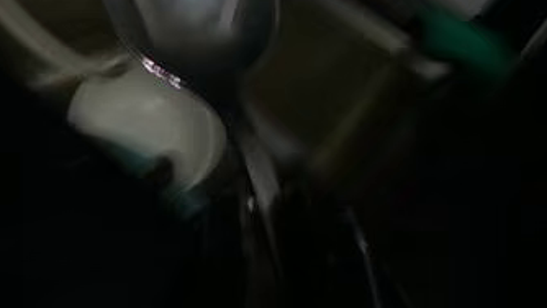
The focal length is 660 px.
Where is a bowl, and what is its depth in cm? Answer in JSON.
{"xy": [148, 122], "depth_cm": 63.9}
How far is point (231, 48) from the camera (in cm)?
13.5
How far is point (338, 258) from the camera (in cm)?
8.3
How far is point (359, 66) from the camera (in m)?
0.775
